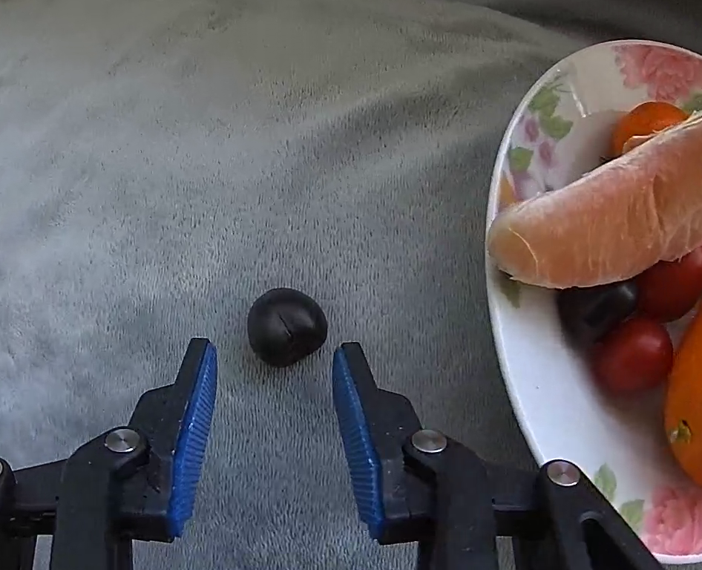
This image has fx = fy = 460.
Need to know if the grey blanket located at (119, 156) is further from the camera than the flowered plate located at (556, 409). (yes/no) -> Yes
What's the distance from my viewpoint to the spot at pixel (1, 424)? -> 13.8 centimeters, roughly.
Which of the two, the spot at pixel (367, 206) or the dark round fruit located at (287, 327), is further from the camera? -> The spot at pixel (367, 206) is farther.
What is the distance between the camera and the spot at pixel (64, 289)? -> It's 15.4 centimeters away.
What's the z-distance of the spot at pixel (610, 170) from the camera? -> Maybe 9.3 centimeters.
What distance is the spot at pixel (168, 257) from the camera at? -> I'd say 15.5 centimeters.
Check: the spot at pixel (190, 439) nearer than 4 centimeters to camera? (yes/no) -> No
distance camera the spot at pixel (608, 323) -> Roughly 11.6 centimeters.
